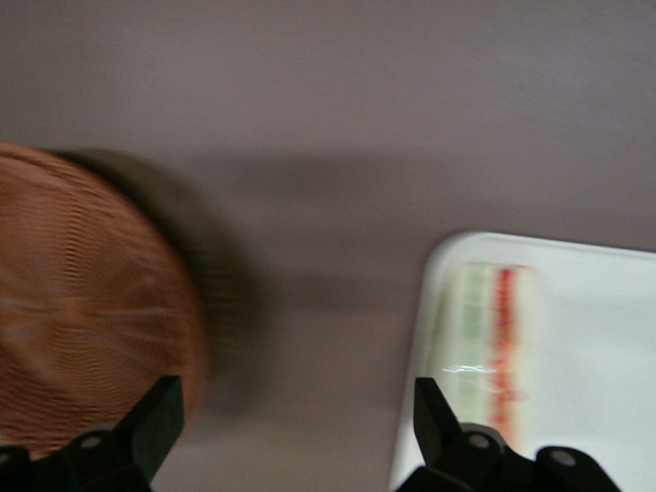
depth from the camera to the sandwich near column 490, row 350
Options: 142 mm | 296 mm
296 mm
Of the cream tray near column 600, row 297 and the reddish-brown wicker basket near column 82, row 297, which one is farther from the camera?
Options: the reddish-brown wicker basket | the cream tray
the reddish-brown wicker basket
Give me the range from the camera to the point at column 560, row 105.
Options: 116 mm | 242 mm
242 mm
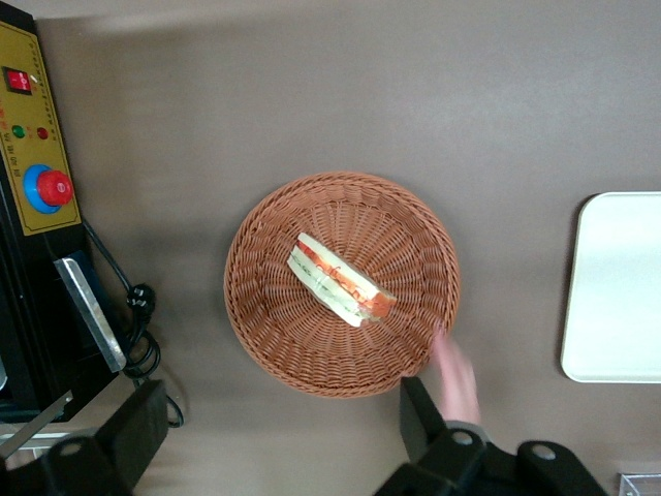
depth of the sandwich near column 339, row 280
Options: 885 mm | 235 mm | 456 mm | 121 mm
456 mm
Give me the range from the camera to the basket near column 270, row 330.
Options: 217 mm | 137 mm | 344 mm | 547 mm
547 mm
